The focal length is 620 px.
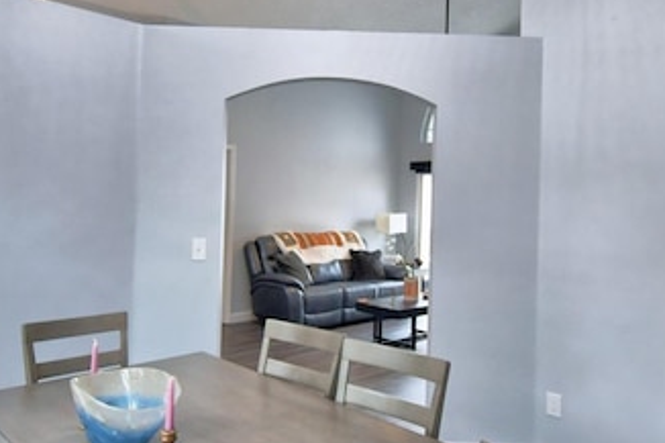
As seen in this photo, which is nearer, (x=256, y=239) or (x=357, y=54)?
(x=357, y=54)

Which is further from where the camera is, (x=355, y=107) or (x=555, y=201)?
(x=355, y=107)

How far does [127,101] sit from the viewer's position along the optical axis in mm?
3177

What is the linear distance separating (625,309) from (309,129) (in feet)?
19.0

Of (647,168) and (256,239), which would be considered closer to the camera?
(647,168)

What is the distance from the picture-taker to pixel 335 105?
8.68m

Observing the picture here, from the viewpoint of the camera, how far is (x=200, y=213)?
3.28m

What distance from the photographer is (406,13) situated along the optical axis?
594cm

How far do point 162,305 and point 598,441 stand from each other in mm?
2303

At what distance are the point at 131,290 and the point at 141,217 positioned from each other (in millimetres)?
389

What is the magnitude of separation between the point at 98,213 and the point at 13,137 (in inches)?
21.4

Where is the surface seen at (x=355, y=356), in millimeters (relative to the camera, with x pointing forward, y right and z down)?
(2006, 73, 425)

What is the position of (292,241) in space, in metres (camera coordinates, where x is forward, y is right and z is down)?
(7.65, -0.49, 0.24)

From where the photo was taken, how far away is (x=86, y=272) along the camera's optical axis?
3.11 meters

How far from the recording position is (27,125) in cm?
287

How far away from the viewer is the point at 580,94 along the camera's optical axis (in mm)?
3170

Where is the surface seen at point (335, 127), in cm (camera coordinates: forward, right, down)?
(871, 4, -133)

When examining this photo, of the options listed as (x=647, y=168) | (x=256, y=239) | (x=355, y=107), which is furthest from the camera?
(x=355, y=107)

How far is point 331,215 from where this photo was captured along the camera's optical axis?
343 inches

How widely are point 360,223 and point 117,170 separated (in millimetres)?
6170

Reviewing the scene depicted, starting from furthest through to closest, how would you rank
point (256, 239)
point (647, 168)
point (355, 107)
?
point (355, 107) → point (256, 239) → point (647, 168)

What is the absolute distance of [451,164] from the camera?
333 cm

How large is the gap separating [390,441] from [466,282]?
1.76 metres
